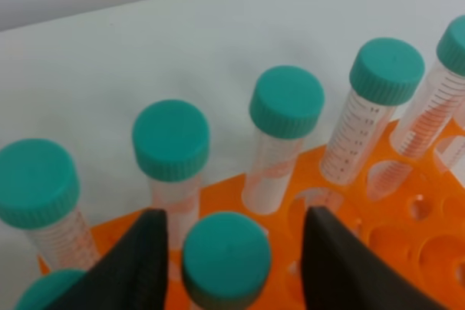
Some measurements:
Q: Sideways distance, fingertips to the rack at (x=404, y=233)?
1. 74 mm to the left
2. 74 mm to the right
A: 2
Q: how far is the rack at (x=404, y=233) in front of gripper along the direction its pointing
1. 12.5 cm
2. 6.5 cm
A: 2
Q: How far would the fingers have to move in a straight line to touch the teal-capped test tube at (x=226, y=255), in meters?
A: 0.022 m
